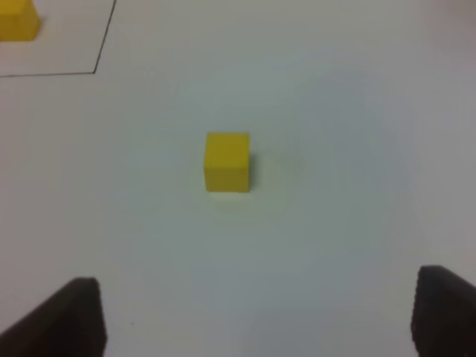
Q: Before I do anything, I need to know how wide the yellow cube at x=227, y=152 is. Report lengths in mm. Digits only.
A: 38
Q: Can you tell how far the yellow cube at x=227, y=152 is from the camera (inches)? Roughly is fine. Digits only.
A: 16
